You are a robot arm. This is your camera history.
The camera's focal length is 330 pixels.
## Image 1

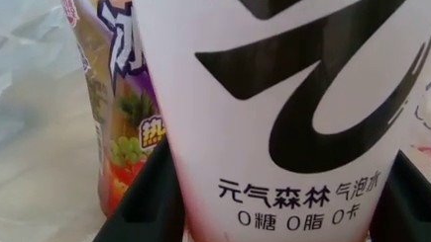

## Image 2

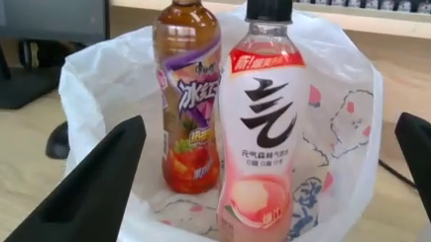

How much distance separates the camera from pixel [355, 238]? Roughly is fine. 30 centimeters.
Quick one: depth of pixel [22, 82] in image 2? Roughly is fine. 69 centimeters.
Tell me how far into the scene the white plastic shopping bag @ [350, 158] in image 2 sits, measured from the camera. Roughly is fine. 27 centimeters.
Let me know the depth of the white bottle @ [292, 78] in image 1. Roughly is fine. 6 centimeters.
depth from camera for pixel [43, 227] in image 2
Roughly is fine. 8 centimeters.
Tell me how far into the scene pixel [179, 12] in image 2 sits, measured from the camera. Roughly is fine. 30 centimeters.
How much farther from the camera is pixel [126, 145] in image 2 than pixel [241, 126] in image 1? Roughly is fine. 5 centimeters.
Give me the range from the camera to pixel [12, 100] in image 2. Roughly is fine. 61 centimeters.
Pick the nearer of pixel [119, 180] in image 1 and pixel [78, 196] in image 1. Pixel [119, 180] in image 1.
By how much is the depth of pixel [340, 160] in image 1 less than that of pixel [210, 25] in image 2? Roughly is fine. 24 centimeters.
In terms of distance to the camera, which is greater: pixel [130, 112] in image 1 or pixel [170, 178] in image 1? Pixel [130, 112] in image 1.
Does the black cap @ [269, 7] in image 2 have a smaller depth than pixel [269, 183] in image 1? Nope.
